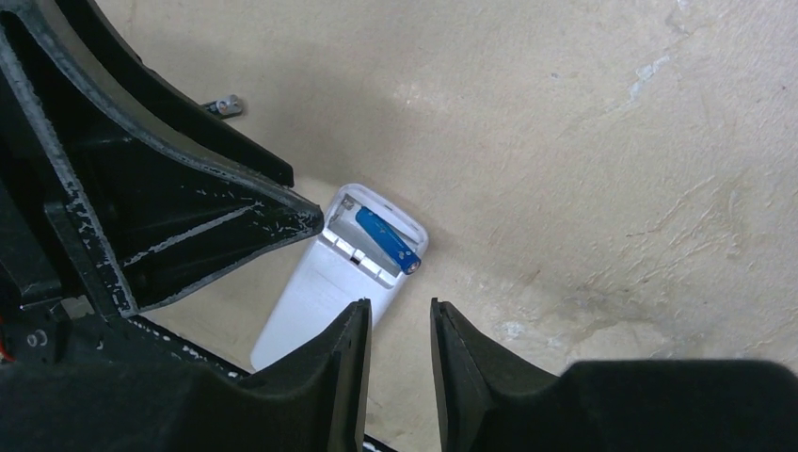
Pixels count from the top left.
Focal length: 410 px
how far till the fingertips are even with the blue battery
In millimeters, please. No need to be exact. 60
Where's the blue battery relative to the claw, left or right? left
